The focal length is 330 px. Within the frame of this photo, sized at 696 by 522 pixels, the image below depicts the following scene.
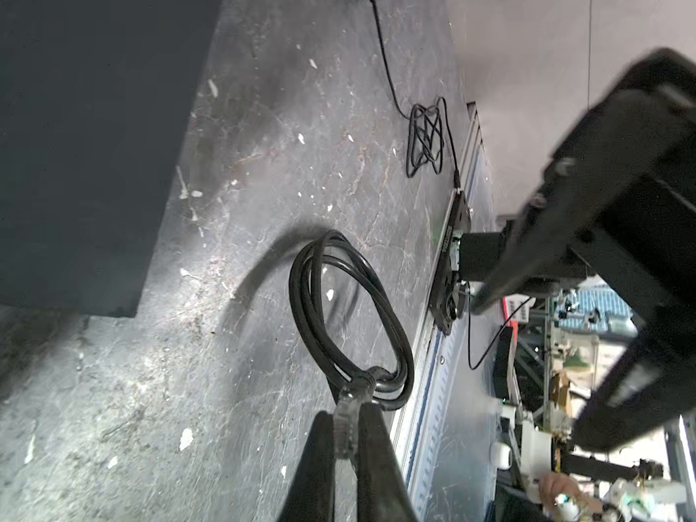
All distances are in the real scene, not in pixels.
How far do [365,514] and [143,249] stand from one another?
0.296 ft

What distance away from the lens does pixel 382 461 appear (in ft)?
0.257

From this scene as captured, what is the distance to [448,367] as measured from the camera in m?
0.447

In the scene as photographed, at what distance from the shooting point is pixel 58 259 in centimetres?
8.6

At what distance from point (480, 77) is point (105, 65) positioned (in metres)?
0.621

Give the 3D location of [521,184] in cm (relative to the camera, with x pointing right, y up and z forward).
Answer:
(36.4, 15.2, 69.0)

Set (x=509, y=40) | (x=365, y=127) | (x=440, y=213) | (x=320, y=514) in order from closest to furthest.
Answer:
(x=320, y=514) < (x=365, y=127) < (x=440, y=213) < (x=509, y=40)

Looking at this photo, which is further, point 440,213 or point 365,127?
point 440,213

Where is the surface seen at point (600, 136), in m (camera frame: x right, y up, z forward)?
(0.078, 0.036, 0.101)

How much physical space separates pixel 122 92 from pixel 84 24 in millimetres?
17

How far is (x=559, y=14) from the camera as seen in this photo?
0.470 meters

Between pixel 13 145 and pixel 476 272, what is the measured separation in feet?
1.380

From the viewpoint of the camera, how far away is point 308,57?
0.206 metres

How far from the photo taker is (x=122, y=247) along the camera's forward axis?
0.098 meters

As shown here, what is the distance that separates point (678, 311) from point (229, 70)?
0.685ft

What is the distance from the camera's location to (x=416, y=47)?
36.4cm

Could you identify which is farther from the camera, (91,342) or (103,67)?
(91,342)

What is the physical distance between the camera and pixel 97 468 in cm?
11.7

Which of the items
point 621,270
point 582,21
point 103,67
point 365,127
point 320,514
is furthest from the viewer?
point 582,21

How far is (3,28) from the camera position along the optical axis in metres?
0.075

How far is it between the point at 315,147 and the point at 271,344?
4.62 inches

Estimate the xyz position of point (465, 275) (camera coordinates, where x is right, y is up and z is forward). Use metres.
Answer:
(0.151, -0.015, 0.430)
